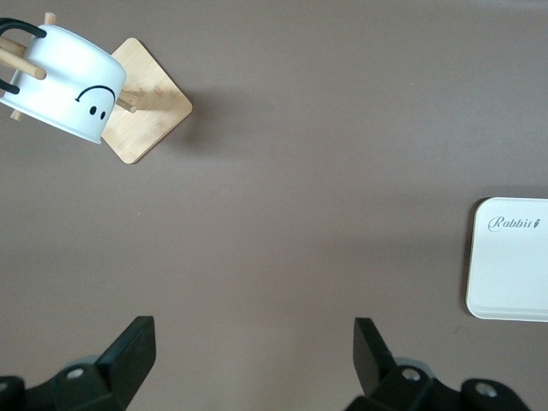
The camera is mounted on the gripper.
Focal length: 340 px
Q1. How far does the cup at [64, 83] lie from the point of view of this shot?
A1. Seen from the camera, the cup at [64, 83] lies at a depth of 0.317m.

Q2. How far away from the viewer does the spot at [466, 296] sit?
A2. Looking through the camera, the spot at [466, 296] is about 0.599m away.

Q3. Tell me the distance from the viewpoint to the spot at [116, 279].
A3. From where the picture was taken, the spot at [116, 279] is about 0.641m away.

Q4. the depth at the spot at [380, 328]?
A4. As far as I can tell, the spot at [380, 328] is 0.623m from the camera.

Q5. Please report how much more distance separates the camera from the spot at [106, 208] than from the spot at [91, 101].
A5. The front-to-back separation from the spot at [91, 101] back to the spot at [106, 208] is 0.291m.

